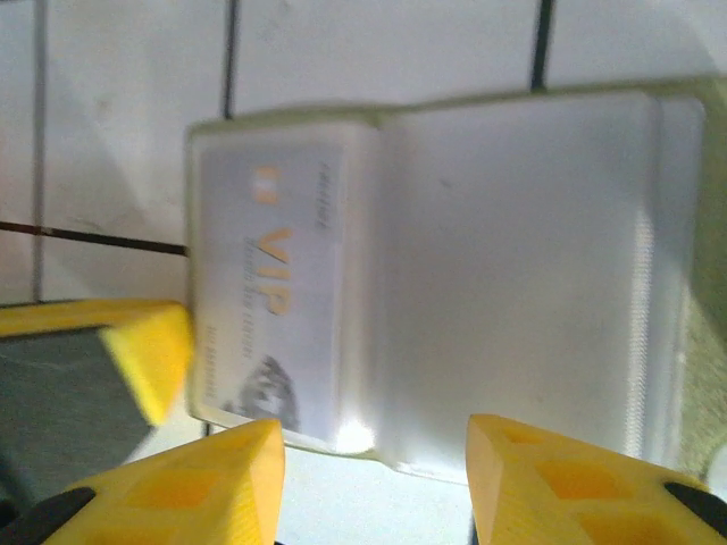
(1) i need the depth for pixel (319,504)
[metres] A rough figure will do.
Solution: 0.15
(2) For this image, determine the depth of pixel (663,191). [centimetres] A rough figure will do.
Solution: 10
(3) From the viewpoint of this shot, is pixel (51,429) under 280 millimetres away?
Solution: yes
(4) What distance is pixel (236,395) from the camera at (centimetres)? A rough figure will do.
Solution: 15
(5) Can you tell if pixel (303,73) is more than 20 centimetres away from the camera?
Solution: no
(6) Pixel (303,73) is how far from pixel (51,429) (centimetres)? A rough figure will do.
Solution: 12
